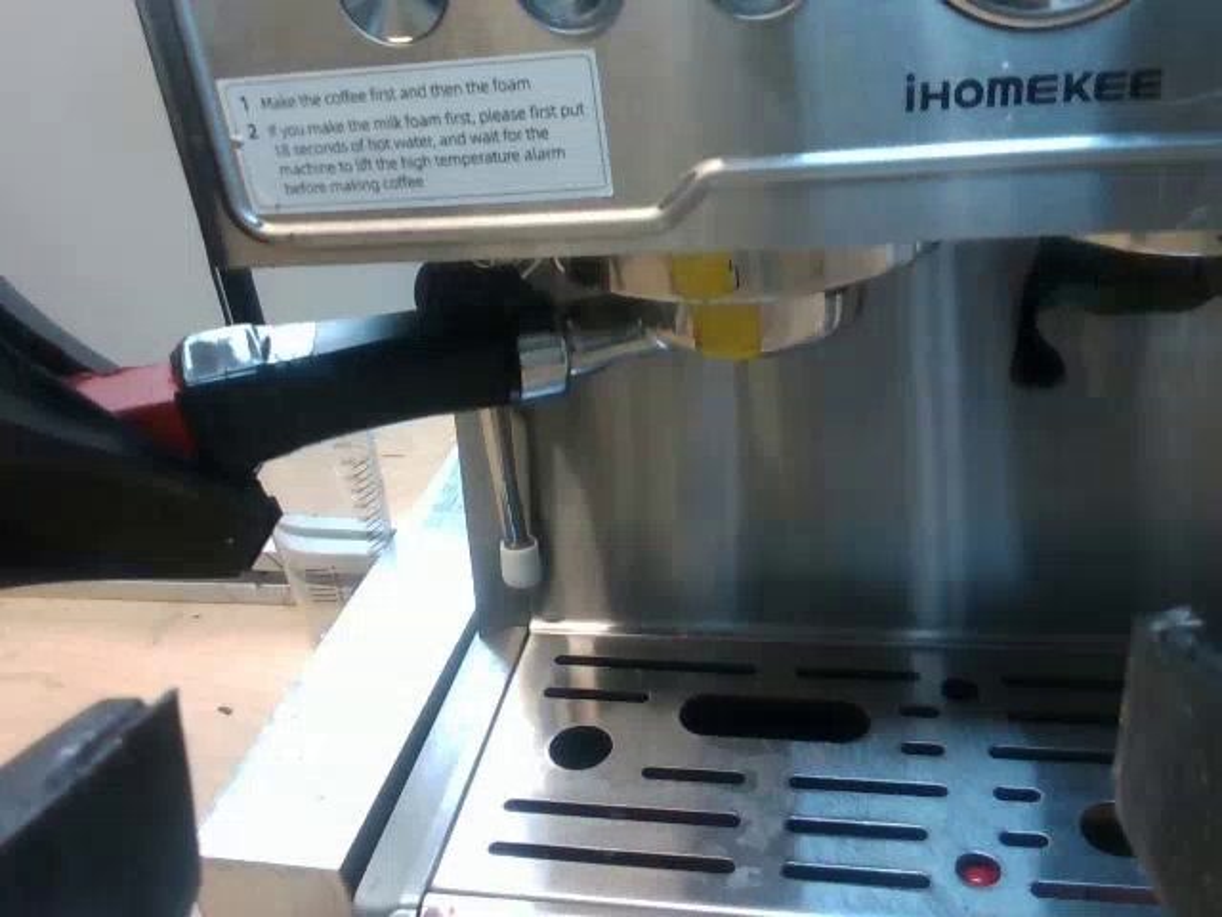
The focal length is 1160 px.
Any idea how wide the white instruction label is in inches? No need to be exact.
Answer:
Around 1 inch
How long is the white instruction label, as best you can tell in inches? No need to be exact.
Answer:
Around 3 inches
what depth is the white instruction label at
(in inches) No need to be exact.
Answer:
Around 8 inches
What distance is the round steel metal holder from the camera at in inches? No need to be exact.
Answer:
Around 10 inches
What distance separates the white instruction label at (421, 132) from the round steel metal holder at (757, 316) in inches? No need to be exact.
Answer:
Around 3 inches
